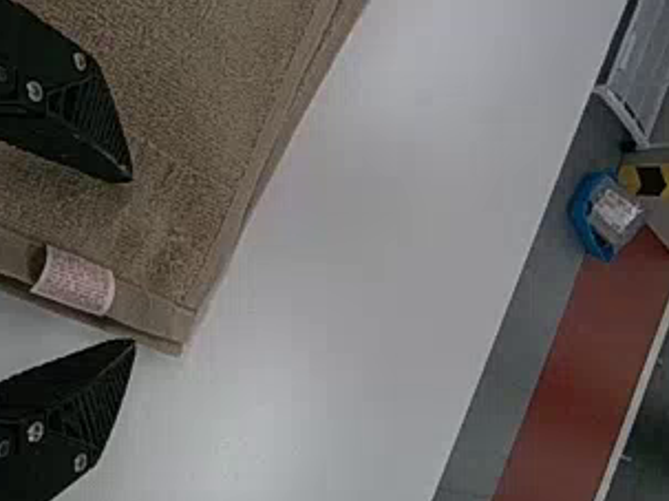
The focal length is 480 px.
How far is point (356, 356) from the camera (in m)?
0.276
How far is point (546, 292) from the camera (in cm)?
179.1
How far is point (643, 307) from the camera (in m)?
2.224
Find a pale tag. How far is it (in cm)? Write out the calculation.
Position in the image: (73, 283)
Opposite edges: (40, 270), (113, 294)
Size in the image = √((113 − 40)² + (294 − 270)²) = 77 px
Real size ≈ 2.6 cm
Distance from the camera = focal length × real size ÷ size in the image = 480 × 2.6 ÷ 77 = 16.2 cm
